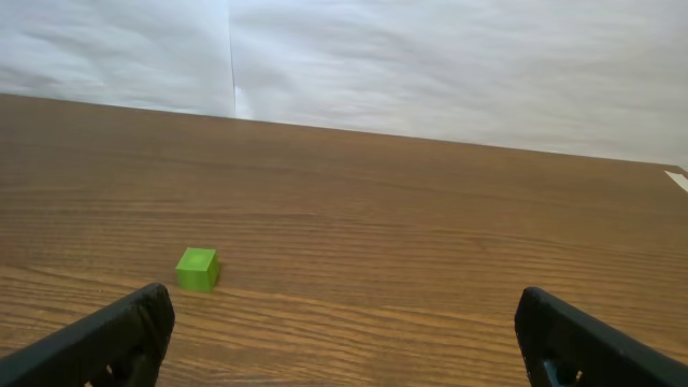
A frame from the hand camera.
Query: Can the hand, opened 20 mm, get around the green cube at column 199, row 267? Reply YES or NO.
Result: NO
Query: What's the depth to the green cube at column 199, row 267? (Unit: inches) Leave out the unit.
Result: 11.8
